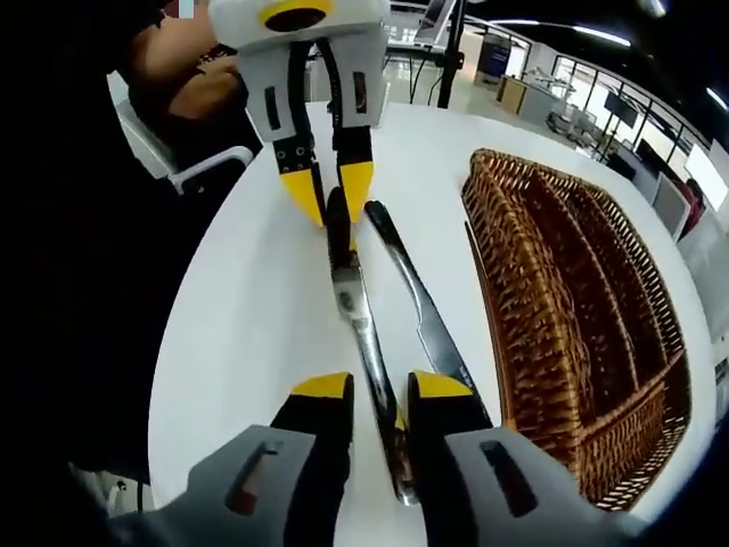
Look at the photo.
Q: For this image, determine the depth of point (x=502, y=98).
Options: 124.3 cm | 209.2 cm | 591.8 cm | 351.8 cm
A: 351.8 cm
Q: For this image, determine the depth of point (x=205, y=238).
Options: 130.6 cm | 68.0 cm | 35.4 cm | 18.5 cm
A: 18.5 cm
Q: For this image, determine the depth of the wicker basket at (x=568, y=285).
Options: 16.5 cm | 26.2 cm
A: 16.5 cm
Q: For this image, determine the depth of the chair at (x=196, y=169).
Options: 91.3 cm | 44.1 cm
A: 44.1 cm
